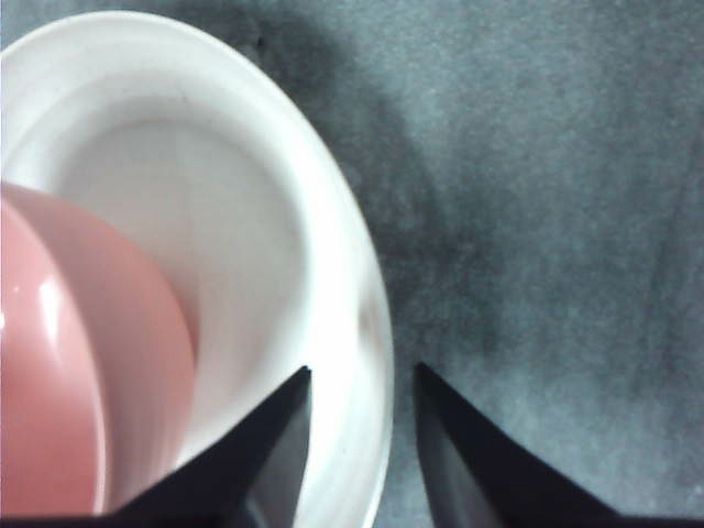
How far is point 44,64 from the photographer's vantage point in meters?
0.161

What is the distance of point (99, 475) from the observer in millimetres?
98

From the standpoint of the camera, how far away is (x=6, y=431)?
15.2 cm

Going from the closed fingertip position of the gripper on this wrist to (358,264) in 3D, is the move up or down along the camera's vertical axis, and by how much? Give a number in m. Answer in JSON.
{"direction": "up", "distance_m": 0.029}

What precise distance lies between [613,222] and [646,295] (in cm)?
1.9

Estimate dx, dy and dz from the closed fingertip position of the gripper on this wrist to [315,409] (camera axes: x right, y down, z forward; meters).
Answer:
(-0.014, 0.014, 0.022)

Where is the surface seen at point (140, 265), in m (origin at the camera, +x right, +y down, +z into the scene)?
(-0.060, 0.001, 0.135)

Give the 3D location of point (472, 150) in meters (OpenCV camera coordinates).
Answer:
(0.029, -0.030, 0.131)

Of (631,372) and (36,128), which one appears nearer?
(631,372)

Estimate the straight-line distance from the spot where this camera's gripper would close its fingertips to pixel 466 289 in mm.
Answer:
36

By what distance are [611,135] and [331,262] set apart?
7.6 centimetres

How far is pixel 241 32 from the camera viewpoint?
15.6cm

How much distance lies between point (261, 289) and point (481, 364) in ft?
0.226

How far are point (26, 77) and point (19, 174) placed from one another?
1.44 inches

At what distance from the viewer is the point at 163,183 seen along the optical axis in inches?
6.54

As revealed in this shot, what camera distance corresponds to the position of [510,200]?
0.127 metres

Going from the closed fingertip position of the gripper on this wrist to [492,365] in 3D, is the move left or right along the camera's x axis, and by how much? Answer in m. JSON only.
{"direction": "right", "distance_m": 0.034}

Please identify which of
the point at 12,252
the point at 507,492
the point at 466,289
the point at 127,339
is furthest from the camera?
the point at 12,252

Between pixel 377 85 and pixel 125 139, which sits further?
pixel 125 139

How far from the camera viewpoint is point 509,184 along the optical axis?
0.418 feet

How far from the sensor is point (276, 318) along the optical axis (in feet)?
0.496

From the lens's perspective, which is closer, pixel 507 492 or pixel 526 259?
pixel 507 492

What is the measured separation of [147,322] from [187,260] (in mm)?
46

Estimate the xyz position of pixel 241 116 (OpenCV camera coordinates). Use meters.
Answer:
(-0.034, -0.042, 0.144)

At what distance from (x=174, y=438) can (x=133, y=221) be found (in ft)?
0.260

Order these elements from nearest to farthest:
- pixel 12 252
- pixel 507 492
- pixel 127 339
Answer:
pixel 507 492 < pixel 127 339 < pixel 12 252

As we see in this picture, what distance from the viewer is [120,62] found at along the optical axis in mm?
156
